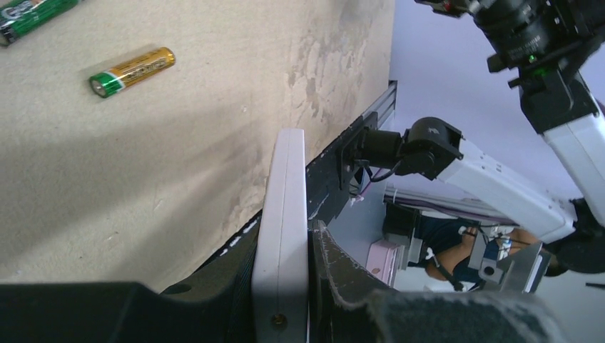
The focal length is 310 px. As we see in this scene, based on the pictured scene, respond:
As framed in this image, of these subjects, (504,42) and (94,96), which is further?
(504,42)

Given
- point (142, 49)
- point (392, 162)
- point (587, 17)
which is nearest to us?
point (142, 49)

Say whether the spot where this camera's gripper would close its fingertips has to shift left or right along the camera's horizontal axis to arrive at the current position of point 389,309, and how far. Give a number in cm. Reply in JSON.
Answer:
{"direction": "right", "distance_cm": 1.7}

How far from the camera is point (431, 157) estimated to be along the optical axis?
16.94 inches

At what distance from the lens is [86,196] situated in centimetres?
14.1

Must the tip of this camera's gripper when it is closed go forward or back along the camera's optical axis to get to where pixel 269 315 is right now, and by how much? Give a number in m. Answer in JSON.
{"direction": "back", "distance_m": 0.058}

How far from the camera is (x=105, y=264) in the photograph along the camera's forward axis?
0.156m

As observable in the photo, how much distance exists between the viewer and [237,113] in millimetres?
230

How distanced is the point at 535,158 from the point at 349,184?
47.0 centimetres

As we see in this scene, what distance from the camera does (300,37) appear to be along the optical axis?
0.969 feet

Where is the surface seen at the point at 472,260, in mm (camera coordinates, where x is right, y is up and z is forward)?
(462, -241, 850)

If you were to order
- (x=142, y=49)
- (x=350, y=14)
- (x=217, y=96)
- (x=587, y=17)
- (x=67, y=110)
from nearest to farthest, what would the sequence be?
1. (x=67, y=110)
2. (x=142, y=49)
3. (x=217, y=96)
4. (x=587, y=17)
5. (x=350, y=14)

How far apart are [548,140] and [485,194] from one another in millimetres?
110

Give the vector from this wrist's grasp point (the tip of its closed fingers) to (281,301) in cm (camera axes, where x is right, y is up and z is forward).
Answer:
(0.0, -1.4, -5.6)

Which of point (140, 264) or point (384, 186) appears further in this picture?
point (384, 186)

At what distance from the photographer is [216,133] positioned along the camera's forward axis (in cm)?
21.3

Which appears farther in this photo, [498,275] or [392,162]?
[498,275]

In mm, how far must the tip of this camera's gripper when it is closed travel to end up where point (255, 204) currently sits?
135

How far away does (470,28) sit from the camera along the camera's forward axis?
2.035ft

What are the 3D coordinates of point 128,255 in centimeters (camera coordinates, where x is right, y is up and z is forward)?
(-9.8, -4.5, 16.7)

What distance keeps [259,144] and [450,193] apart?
27.15 inches

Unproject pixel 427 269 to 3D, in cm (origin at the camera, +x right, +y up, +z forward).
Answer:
(56.7, -44.9, 143.8)

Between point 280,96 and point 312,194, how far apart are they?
0.144 m

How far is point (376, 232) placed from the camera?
84.0 centimetres

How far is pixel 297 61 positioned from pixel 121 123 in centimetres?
19.1

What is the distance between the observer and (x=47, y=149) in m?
0.124

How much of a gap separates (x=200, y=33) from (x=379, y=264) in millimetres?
703
